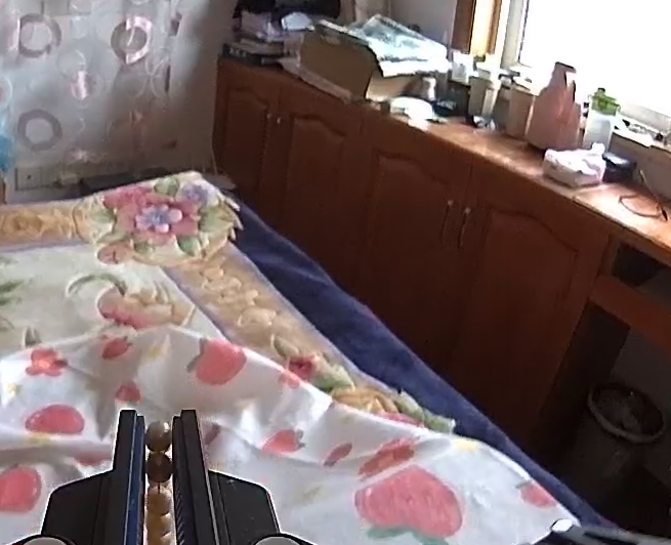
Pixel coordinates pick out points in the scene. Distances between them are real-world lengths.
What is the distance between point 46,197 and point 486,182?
1.335 meters

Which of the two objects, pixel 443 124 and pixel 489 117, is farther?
pixel 489 117

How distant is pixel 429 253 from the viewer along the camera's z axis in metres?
1.652

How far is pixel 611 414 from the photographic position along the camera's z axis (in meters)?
1.560

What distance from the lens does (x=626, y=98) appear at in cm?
168.3

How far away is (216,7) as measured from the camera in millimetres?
2079

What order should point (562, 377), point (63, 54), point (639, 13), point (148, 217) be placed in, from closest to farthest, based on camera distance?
1. point (148, 217)
2. point (562, 377)
3. point (639, 13)
4. point (63, 54)

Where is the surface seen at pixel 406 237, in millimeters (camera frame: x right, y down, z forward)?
(193, -93, 1701)

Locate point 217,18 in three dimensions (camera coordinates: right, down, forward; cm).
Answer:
(-38.5, -90.8, 210.5)

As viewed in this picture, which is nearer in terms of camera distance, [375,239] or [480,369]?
[480,369]

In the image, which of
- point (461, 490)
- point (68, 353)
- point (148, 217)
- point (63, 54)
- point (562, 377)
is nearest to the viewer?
point (461, 490)

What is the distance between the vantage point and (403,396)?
98.8 centimetres

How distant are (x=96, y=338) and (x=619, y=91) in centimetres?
158.6

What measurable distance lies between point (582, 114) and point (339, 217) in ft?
2.553

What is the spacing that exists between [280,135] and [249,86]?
23.6 cm

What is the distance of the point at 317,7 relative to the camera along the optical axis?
2.045 meters

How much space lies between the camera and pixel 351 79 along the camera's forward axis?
1756mm

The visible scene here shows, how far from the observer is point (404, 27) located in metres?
1.912

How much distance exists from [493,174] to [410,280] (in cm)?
39.9

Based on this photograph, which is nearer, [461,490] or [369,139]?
[461,490]

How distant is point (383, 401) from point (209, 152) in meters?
1.599

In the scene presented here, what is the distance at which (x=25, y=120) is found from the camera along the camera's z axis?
5.913ft

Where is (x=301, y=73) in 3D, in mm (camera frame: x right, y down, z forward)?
(-88, -629, 1941)
